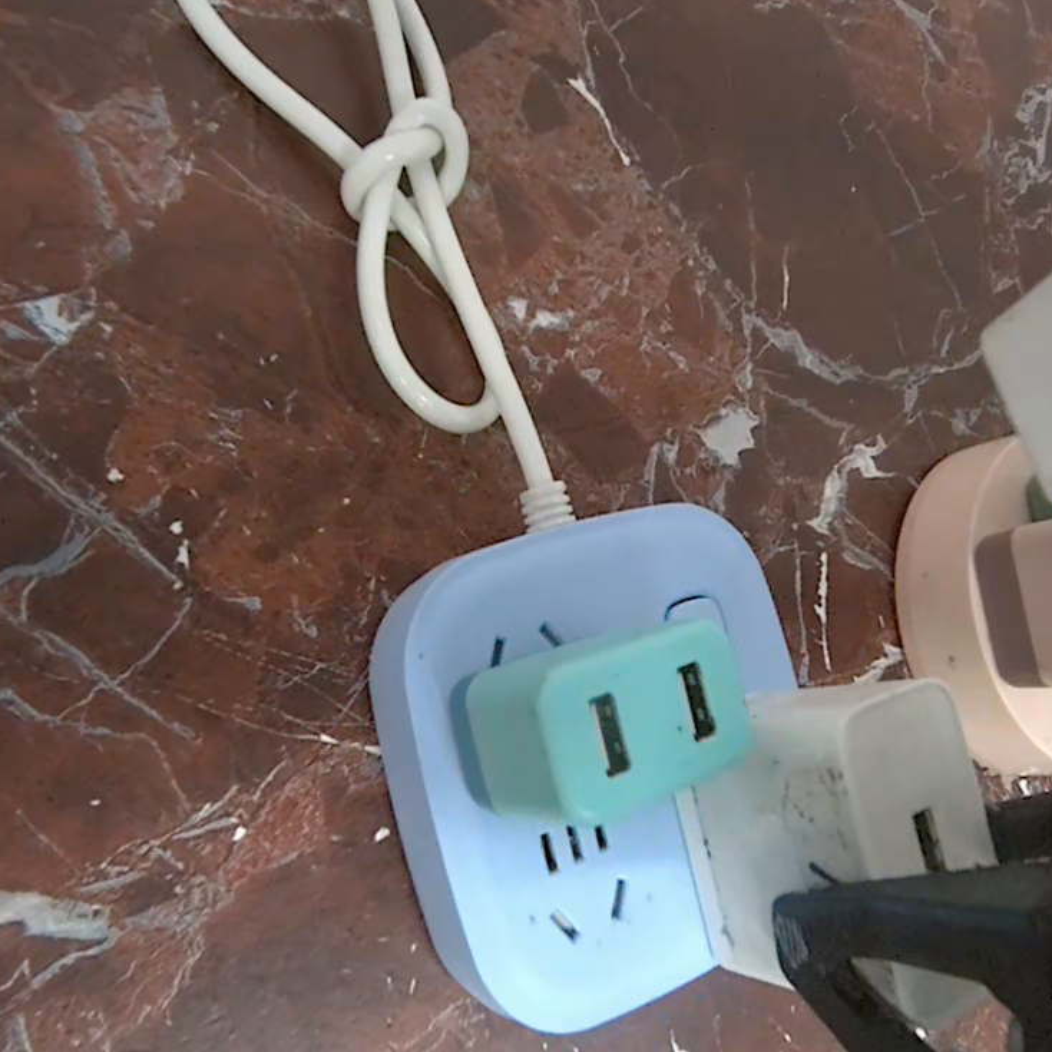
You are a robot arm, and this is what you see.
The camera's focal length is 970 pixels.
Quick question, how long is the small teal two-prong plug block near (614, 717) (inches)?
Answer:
2.0 inches.
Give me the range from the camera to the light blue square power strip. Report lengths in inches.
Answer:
7.9 inches.
